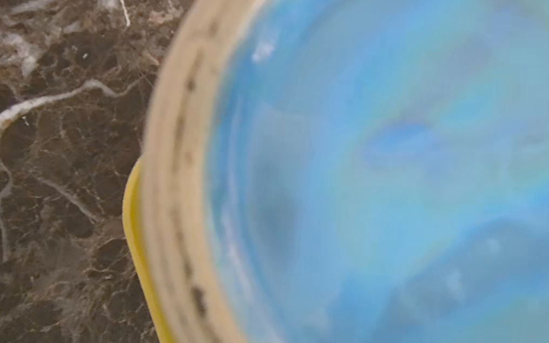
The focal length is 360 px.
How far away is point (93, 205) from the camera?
0.175 meters

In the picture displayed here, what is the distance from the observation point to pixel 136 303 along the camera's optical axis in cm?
16.8

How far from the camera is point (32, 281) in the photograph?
6.89 inches

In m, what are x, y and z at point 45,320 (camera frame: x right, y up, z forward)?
(-0.096, -0.060, 0.173)

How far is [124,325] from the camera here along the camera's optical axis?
0.550 feet

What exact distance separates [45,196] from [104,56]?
63 mm

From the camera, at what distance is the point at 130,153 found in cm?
17.5

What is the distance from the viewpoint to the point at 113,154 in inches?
6.91

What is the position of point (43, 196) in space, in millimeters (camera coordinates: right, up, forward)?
(-99, -11, 178)

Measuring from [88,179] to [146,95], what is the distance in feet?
0.140

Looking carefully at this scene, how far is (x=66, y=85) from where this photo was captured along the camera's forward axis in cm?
18.1

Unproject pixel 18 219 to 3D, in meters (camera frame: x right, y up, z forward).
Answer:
(-0.109, -0.020, 0.178)

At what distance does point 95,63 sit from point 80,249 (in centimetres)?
7.7

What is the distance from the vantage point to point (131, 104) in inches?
6.96

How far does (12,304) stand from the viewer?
17.5 centimetres
